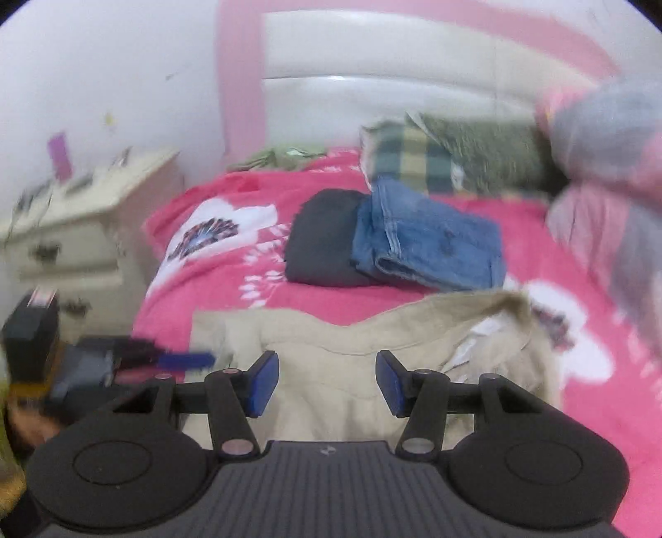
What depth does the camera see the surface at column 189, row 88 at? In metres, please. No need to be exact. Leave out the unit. 0.68
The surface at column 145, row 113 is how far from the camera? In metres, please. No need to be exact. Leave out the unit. 0.69
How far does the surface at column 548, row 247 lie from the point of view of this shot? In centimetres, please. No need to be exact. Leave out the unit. 45
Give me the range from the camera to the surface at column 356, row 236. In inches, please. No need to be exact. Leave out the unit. 16
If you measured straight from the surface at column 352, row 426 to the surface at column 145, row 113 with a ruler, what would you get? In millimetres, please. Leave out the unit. 955
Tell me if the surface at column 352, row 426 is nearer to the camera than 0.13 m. No.
